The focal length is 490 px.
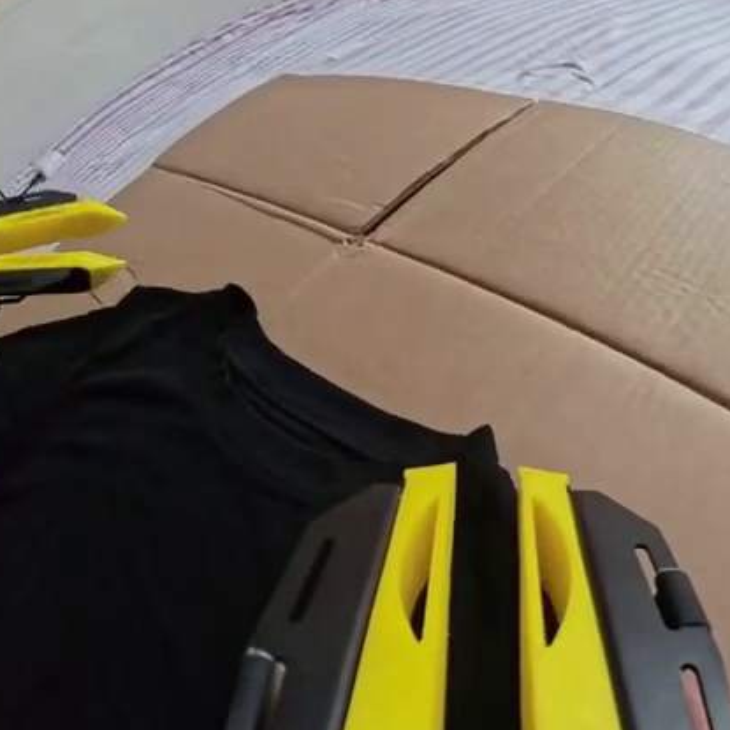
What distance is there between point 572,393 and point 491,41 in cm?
81.7

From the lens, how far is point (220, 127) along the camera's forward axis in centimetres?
84.4

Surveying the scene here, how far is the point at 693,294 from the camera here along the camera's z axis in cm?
31.7

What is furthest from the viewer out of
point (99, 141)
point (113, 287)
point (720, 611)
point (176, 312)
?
point (99, 141)

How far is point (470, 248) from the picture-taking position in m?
0.425

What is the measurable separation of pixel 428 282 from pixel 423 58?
64.3 centimetres

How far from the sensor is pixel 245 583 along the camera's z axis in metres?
0.291

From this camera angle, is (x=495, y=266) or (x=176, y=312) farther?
(x=176, y=312)

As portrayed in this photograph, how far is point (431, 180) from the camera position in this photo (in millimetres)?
514

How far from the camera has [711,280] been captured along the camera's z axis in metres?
0.318

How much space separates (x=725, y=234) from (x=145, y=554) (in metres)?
0.524

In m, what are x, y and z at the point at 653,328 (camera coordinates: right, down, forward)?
(0.201, -0.034, 0.313)

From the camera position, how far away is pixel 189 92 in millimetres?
1152

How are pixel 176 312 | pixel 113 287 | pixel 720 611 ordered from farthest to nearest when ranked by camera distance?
pixel 113 287
pixel 176 312
pixel 720 611

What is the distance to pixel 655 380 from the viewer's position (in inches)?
11.34

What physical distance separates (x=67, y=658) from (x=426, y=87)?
2.539 feet

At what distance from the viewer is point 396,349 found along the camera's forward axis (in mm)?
381

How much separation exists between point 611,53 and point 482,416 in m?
0.738

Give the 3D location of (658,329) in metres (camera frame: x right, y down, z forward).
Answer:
(0.204, -0.033, 0.311)

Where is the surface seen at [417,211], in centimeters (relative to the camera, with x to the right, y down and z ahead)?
(4.7, -15.1, 48.3)

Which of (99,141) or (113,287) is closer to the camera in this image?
(113,287)

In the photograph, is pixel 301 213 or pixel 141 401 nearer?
pixel 141 401

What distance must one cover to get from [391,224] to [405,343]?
0.159m
